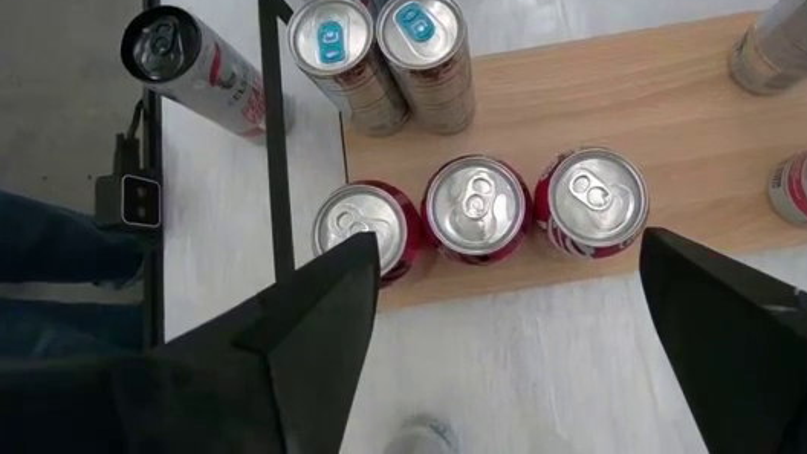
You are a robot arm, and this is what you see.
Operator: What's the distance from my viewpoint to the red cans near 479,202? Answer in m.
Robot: 0.275
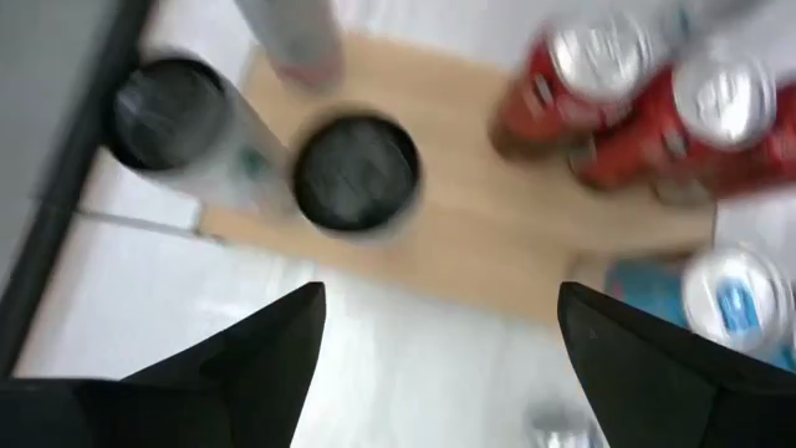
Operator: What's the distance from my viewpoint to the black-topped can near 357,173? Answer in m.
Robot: 0.172
